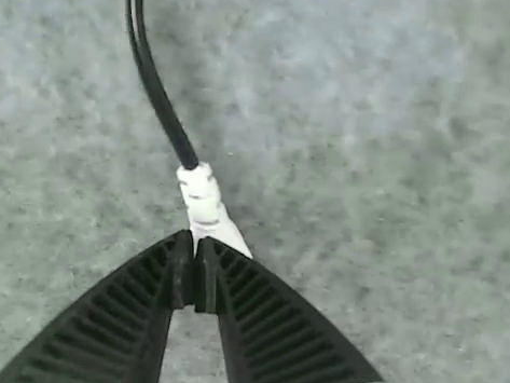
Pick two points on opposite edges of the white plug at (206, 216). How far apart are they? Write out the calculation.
Actual span ≈ 1.1 cm
Opposite edges: (190, 224), (225, 207)
Apparent span = √((225 − 190)² + (224 − 207)²) = 39 px
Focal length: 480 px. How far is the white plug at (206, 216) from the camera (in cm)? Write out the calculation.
Depth = focal length × actual span / apparent span = 480 × 1.1 / 39 = 13.5 cm
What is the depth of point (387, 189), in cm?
13.5
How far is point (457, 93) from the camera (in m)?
0.124
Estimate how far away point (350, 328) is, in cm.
15.4
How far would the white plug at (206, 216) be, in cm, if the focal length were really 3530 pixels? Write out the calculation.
Depth = focal length × actual span / apparent span = 3530 × 1.1 / 39 = 99.6 cm
